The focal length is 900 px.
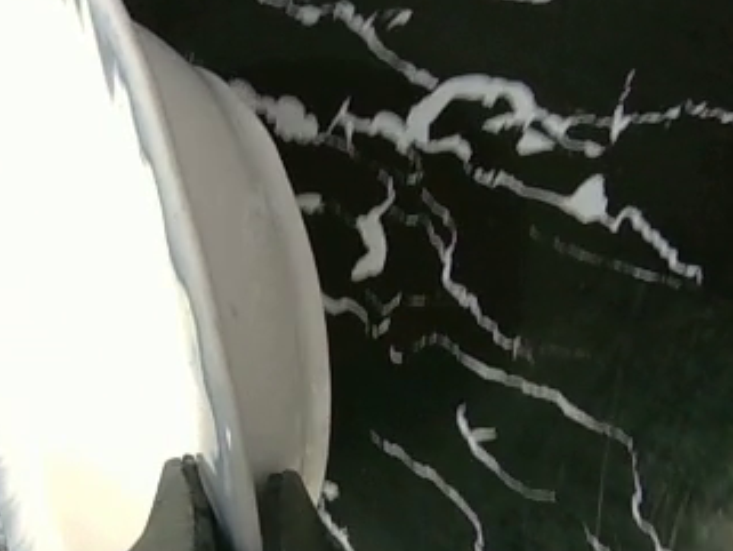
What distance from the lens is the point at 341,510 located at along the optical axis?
0.748 feet

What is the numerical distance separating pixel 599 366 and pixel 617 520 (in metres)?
0.03

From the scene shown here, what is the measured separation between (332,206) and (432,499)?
0.07 metres

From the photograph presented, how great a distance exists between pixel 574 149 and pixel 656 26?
0.98 inches

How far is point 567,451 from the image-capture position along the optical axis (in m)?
0.19

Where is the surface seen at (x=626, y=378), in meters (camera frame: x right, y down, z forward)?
(0.050, 0.020, 0.180)

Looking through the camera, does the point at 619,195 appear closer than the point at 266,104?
Yes

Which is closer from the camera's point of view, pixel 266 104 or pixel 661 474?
pixel 661 474

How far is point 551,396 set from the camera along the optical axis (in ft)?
0.62

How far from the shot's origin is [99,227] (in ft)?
0.67

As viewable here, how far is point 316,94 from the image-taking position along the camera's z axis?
204 millimetres

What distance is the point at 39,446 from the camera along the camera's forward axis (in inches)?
9.34

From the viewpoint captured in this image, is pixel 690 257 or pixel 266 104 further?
pixel 266 104

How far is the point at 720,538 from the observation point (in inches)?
6.96

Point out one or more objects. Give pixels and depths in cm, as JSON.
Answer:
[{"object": "white plate", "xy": [55, 250], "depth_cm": 21.6}]

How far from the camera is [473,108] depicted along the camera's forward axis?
185 mm

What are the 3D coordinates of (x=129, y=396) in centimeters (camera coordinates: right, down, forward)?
(-5.9, 3.0, 21.5)
